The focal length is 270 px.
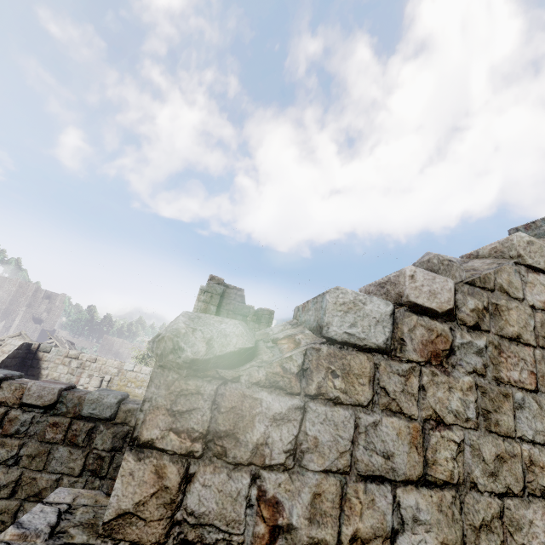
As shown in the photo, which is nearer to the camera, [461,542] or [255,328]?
[461,542]

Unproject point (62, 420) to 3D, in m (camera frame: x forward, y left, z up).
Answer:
(5.53, 4.26, -3.00)

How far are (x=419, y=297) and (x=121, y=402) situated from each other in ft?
20.5

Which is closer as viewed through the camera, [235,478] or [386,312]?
[235,478]

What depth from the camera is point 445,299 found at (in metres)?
2.76

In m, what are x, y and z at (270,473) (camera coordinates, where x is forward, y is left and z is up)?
(1.90, 0.01, -1.41)

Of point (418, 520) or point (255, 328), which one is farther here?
point (255, 328)

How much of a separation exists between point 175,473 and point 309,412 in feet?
3.25

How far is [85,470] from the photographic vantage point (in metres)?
5.41

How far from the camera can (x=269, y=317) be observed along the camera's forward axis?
71.3 ft

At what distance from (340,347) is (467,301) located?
63.9 inches

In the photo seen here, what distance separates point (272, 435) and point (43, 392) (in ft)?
19.6

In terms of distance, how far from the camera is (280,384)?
2.09 meters

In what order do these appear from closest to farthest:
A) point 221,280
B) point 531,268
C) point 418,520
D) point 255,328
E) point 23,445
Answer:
point 418,520 < point 531,268 < point 23,445 < point 221,280 < point 255,328

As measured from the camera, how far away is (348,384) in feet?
7.39

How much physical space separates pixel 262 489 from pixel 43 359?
2134 cm

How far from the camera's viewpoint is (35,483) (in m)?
5.14

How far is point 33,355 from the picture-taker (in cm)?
1692

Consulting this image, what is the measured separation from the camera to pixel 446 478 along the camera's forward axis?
2.29m

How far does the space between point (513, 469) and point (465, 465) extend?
0.57 metres

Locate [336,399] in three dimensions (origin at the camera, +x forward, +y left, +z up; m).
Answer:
(2.19, -0.52, -1.02)

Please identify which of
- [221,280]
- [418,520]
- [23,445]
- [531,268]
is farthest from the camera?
[221,280]

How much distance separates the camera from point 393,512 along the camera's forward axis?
6.84 feet
